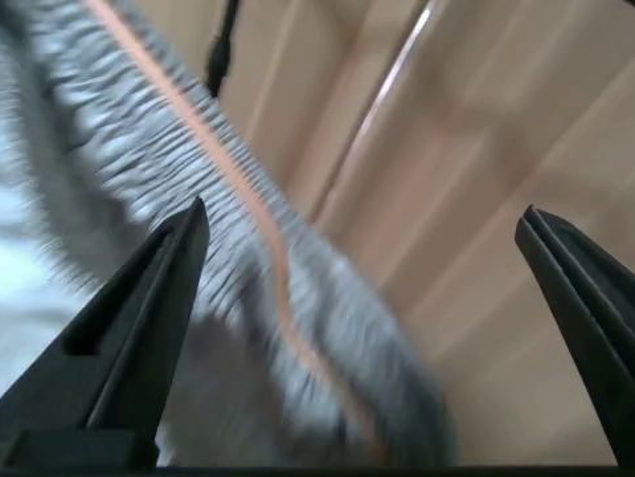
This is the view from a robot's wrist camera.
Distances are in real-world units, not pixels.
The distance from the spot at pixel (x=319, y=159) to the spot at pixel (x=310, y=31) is 24.2 cm.
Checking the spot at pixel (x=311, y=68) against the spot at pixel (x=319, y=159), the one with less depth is the spot at pixel (x=311, y=68).
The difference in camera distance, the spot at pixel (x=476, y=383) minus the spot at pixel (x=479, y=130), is 22.4 cm.
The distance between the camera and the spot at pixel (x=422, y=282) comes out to 83.7 cm.
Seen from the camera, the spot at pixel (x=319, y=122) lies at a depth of 82.6 cm.
